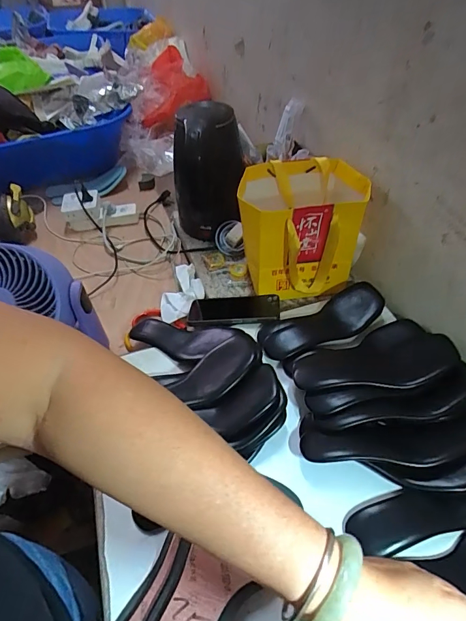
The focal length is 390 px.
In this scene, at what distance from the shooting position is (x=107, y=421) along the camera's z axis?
0.235 m

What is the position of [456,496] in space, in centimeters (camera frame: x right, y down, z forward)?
(26.1, 21.8, 46.1)

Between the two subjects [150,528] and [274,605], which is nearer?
[274,605]

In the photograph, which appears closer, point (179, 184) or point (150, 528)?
point (150, 528)

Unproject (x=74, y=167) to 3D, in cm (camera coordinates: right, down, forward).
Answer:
(-42.8, -38.4, 106.3)

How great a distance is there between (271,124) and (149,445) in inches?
37.77

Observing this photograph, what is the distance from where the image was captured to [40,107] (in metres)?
1.061

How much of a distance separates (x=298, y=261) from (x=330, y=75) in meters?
0.427

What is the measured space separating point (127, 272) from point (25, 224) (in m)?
0.289

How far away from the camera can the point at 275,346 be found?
0.637m

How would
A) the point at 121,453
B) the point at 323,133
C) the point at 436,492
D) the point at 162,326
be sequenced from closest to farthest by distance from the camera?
1. the point at 121,453
2. the point at 436,492
3. the point at 162,326
4. the point at 323,133

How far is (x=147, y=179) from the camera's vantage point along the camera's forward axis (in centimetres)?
108.2

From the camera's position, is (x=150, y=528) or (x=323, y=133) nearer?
(x=150, y=528)

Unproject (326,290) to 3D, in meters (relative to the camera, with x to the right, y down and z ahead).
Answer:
(0.177, -0.038, 0.753)

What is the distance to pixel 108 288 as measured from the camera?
2.793ft

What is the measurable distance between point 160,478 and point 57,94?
116.6cm

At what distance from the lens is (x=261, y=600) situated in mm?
422

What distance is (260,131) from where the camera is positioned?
3.479 ft

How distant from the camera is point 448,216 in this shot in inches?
21.50

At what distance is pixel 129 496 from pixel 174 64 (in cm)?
147.9

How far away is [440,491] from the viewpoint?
467 millimetres

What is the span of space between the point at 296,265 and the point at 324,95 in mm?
350

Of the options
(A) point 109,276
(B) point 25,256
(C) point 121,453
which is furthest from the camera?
(A) point 109,276
